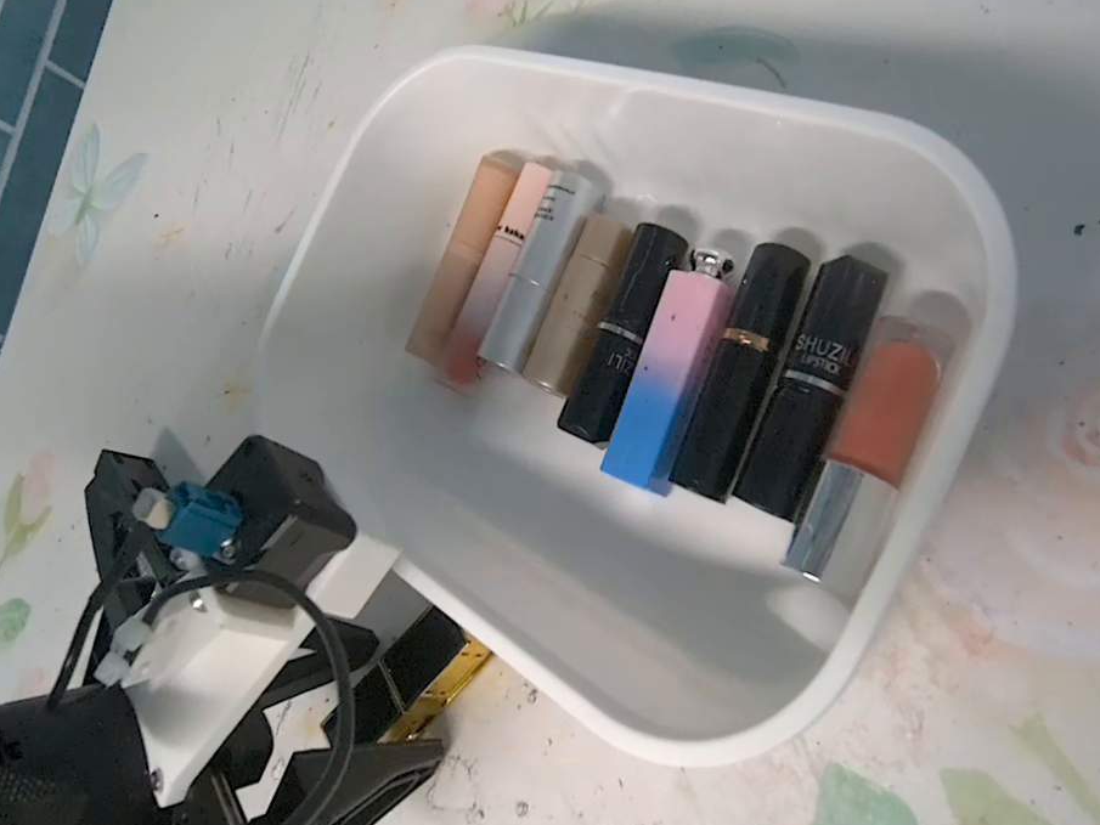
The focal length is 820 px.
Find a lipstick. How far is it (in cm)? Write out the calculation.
Position in the image: (684, 333)
Endpoints: (633, 483), (712, 253)
Size in the image = √((712 - 633)² + (483 - 253)²) = 243 px
Actual size ≈ 8.0 cm
Depth = focal length · actual size / size in the image = 820 · 8.0 / 243 = 27.0 cm
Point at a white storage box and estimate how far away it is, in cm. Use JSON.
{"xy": [636, 602], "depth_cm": 28.5}
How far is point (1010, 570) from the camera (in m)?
0.227
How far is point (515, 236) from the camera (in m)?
0.330
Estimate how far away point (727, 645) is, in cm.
26.4
